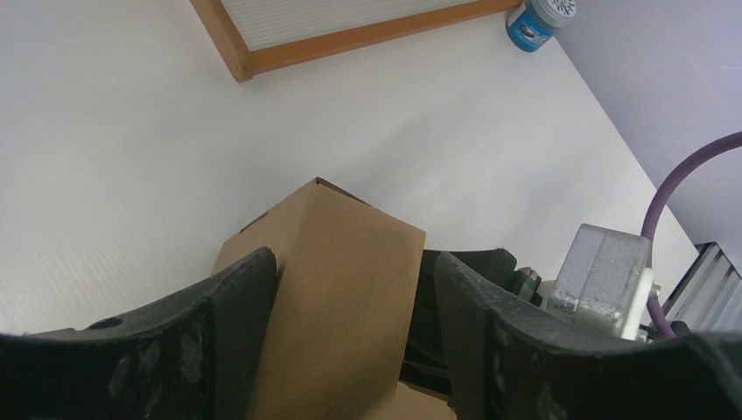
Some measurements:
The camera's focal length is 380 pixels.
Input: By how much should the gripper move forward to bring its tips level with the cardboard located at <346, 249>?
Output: 6 mm
